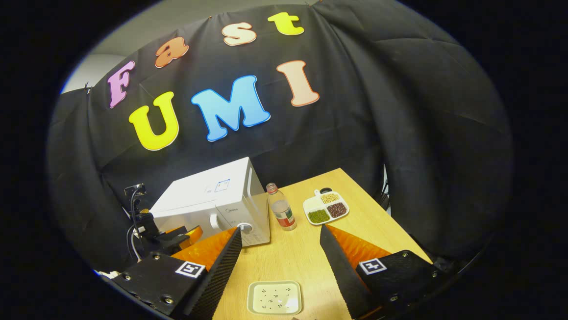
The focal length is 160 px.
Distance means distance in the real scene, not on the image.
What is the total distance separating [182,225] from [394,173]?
0.946m

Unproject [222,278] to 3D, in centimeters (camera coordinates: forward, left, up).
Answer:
(7.2, 4.2, -9.2)

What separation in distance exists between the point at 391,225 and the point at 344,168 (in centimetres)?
49.5

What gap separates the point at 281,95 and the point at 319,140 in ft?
1.019

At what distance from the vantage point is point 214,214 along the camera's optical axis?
377mm

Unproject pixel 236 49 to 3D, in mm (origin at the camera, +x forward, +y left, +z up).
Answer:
(588, 233, 642)

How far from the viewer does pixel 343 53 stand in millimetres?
638

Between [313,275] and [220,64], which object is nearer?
[313,275]

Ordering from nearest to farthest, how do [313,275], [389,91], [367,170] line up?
[313,275] → [389,91] → [367,170]

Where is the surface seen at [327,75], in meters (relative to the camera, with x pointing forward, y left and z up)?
(0.693, -0.229, 0.504)

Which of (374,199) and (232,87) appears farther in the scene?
(374,199)

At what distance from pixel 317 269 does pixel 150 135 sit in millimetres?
979

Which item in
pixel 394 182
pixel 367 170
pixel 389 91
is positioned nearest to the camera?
pixel 389 91

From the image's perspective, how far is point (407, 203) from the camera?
0.617 metres

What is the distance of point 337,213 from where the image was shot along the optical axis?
1.667 feet

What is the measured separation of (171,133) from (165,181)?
30.9cm

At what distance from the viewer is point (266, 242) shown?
0.474 metres

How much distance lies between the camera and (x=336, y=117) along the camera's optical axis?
29.58 inches

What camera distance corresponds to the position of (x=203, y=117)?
0.653m

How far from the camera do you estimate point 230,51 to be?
1.917 ft

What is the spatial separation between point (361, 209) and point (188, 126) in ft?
2.799

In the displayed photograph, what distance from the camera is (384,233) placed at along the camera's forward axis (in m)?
0.367
